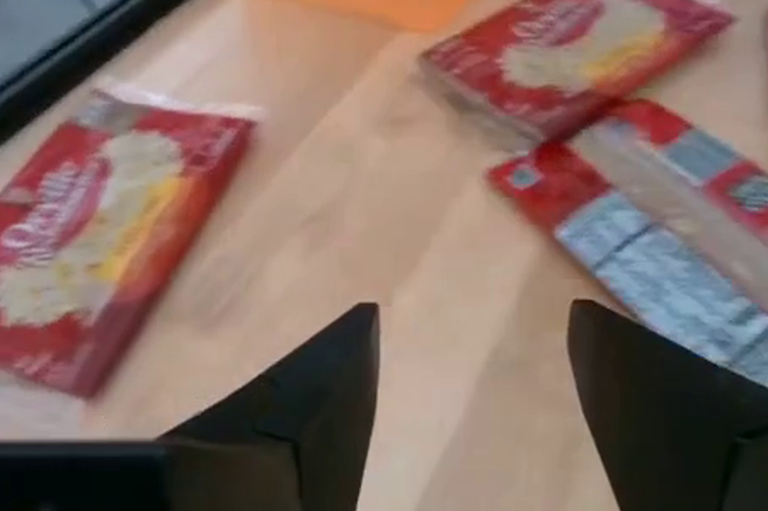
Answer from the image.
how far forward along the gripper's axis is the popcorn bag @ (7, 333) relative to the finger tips About 10.8 centimeters, forward only.
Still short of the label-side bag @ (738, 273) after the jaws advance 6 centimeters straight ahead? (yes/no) Yes.
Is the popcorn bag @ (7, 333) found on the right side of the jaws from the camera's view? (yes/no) No.
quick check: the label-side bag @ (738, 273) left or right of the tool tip Right, as far as I can tell.
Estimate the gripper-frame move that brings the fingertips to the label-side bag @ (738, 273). It's 12.5 centimeters right, 4.0 centimeters down and 12.1 centimeters forward.
